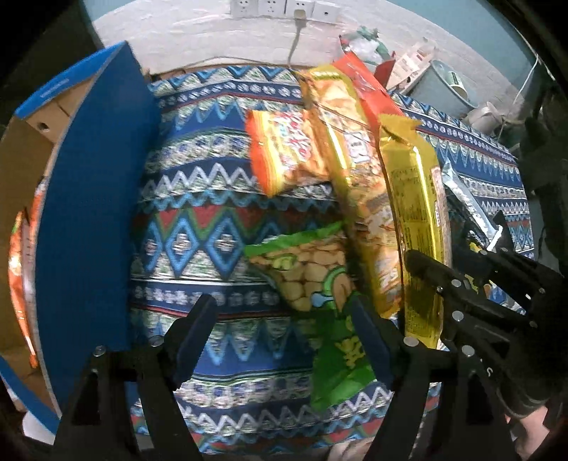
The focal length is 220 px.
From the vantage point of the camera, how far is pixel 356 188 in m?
0.15

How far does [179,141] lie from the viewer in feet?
0.59

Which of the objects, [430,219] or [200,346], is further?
[430,219]

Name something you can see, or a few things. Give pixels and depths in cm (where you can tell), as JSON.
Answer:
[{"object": "orange snack bag", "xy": [284, 149], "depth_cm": 16.0}, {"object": "green peanut bag", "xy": [320, 284]}, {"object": "long yellow cracker pack", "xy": [348, 149], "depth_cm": 14.2}]

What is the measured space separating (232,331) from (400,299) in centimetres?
14.2

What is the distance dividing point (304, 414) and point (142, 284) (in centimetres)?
18.4

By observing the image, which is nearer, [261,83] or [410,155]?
[410,155]

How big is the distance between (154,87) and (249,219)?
0.713 ft

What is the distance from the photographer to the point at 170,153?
17.9cm

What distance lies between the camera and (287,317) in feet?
0.55

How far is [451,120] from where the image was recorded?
223 millimetres

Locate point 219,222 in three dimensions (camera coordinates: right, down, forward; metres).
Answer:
(-0.048, -0.013, 0.164)

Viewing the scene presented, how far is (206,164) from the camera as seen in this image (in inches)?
6.74

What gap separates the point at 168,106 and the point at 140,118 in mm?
56

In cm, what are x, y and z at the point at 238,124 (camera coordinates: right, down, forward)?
(-4.2, -10.8, 18.3)

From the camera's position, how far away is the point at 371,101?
16.8 cm

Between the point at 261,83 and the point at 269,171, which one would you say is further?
the point at 261,83

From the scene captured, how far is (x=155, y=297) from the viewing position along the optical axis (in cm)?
15.9
